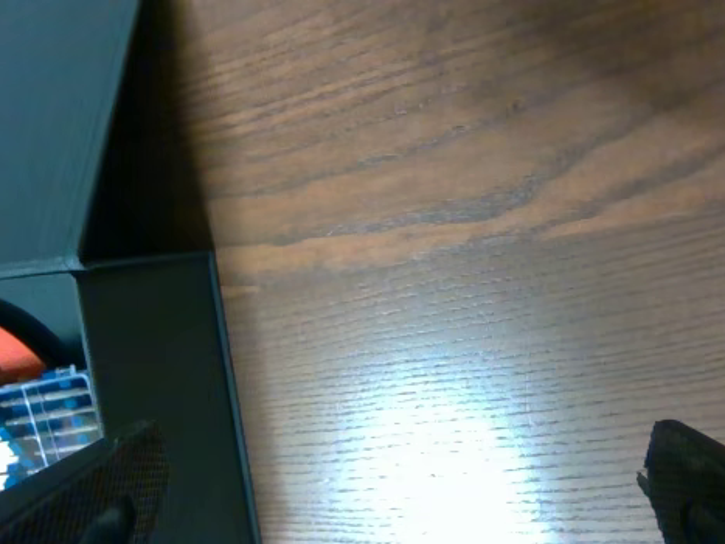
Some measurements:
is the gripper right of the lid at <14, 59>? Yep.
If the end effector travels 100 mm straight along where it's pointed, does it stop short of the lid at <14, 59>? Yep.
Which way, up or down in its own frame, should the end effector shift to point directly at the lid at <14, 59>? Up.
